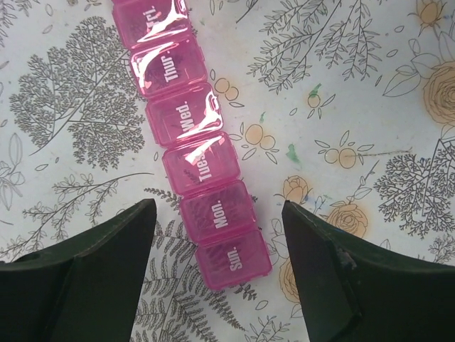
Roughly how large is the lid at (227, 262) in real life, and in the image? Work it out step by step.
Actual span ≈ 3.8 cm
Edges: (201, 270), (267, 250)
Span in pixels = √((267 − 201)² + (270 − 250)²) = 69 px
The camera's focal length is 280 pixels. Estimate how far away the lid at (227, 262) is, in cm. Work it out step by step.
Depth = focal length × actual span ÷ span in pixels = 280 × 3.8 ÷ 69 = 15.4 cm
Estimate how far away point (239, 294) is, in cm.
18.0
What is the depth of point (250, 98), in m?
0.175
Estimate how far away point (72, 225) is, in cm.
18.0
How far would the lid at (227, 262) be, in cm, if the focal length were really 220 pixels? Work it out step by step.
Depth = focal length × actual span ÷ span in pixels = 220 × 3.8 ÷ 69 = 12.1 cm
